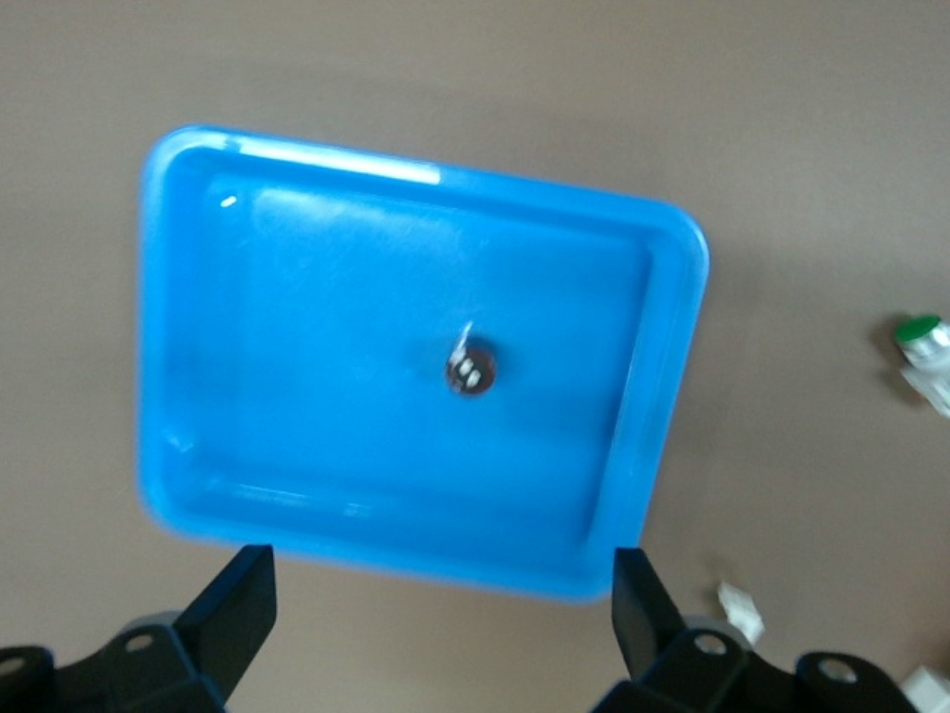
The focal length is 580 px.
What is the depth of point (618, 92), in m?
0.338
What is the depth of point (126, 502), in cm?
41.1
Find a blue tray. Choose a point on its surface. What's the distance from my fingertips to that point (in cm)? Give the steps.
Where the fingertips would meet: at (443, 580), depth ≈ 16.4 cm
Blue tray: at (318, 278), depth ≈ 36.8 cm
Ahead = object depth - fingertip depth = 36.8 - 16.4 = 20.4 cm
Right of the fingertips ≈ -9.3 cm
Down from the fingertips ≈ -11.6 cm
Total distance = √(ahead² + right² + down²) = √(20.4² + (-9.3)² + (-11.6)²) = 25.2 cm
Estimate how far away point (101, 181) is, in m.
0.357
